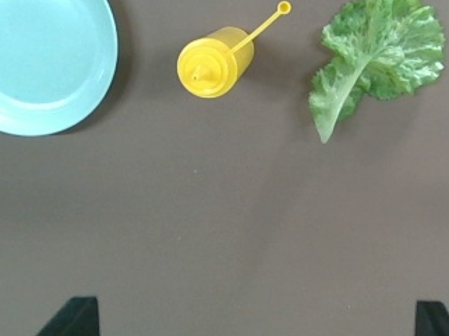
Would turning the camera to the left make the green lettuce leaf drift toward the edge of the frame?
yes
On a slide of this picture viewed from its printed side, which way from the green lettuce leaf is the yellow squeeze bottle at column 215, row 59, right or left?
left
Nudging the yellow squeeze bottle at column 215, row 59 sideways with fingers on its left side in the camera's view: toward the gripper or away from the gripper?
toward the gripper
